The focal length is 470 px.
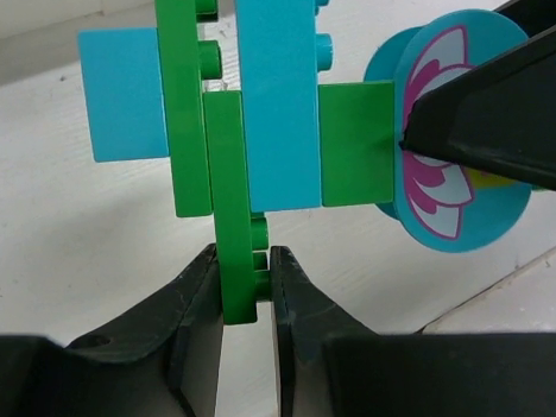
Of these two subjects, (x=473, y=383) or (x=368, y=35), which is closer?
(x=473, y=383)

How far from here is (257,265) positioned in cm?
13.0

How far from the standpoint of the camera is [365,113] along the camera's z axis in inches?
4.64

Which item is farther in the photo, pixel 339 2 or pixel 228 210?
pixel 339 2

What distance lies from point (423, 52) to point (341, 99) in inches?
0.92

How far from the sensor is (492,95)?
0.10 m

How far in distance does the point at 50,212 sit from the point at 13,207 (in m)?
0.02

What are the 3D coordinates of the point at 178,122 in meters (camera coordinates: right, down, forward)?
(-0.024, -0.021, 0.114)

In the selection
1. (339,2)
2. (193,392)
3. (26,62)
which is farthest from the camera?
(339,2)

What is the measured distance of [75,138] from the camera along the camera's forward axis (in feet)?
0.80

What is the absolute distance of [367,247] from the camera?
0.946ft

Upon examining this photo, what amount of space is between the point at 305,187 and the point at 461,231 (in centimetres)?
4.5

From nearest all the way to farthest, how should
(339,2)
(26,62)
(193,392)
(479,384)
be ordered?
1. (479,384)
2. (193,392)
3. (26,62)
4. (339,2)

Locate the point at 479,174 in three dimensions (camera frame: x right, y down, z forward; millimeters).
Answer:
(54, -9, 124)

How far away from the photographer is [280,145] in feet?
0.39

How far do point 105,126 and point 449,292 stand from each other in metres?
0.26

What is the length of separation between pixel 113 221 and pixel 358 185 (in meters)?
0.16

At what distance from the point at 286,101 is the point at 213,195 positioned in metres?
0.03

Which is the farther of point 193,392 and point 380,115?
point 380,115

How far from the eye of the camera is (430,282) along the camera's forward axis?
29.9 centimetres

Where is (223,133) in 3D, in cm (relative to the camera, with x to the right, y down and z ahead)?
(-1.3, -1.9, 11.6)

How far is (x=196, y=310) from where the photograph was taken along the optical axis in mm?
90

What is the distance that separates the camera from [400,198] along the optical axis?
0.409ft
